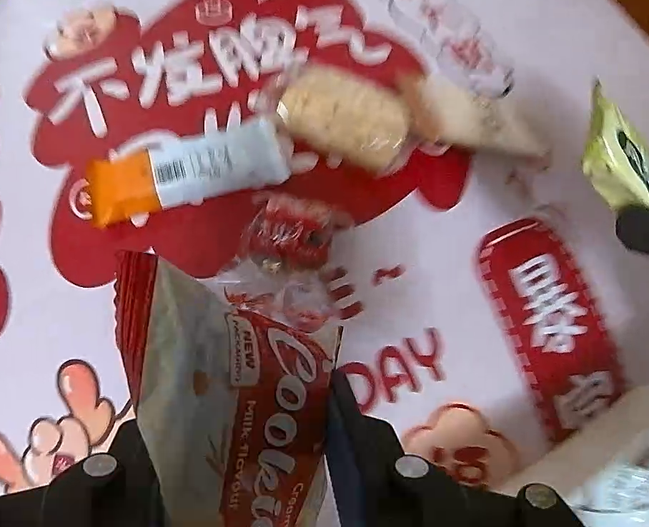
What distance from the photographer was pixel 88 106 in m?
0.29

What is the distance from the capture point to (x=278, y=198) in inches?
9.84

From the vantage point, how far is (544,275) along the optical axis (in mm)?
287

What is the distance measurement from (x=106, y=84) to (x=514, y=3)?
442 millimetres

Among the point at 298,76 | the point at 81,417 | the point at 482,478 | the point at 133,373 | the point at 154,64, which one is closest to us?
the point at 133,373

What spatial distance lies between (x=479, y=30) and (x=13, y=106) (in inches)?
17.09

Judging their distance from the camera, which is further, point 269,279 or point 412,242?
point 412,242

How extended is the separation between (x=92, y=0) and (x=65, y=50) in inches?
3.10

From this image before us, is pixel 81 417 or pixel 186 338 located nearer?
pixel 186 338

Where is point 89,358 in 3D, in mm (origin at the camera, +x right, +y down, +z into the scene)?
(-134, 56, 224)

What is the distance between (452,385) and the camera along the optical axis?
251 millimetres

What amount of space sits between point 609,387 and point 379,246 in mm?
204

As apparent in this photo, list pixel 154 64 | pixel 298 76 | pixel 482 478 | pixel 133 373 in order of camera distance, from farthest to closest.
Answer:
pixel 154 64, pixel 298 76, pixel 482 478, pixel 133 373

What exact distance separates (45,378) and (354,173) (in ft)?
0.78

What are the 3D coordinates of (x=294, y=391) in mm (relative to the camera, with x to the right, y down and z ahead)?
(-7, 30, 101)

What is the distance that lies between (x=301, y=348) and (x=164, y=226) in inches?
7.30

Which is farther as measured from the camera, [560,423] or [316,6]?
[316,6]

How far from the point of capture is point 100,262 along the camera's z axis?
24.6 cm

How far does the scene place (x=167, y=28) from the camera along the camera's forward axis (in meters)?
0.32

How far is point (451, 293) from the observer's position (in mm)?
271

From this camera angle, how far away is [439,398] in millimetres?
247

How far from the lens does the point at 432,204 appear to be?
0.29m

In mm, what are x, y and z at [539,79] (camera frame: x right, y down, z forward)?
(214, -174, 362)
